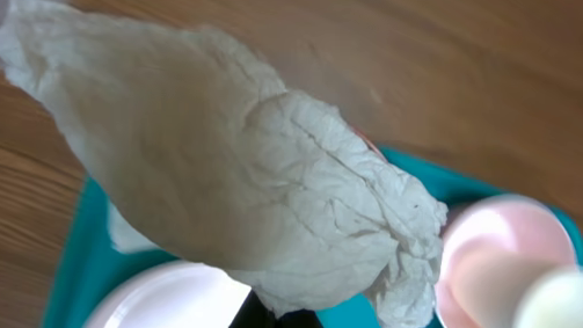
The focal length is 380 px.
- So how far away from us is point [486, 93] in this picture in inches?
- 12.9 in.
- distance camera point [203, 294]
Measure in inches.
- 11.3 in.
- Is point [154, 24] more than 6 in from where the picture was taken? Reply YES or NO.
- YES.
- Taking 7 in as the threshold, is point [96, 299] beyond it from the camera? Reply YES or NO.
- YES.
- Point [154, 24] to point [21, 143], how far in inches?
- 5.0 in.
- Estimate depth: point [135, 288]. Measure in inches.
- 10.7 in.
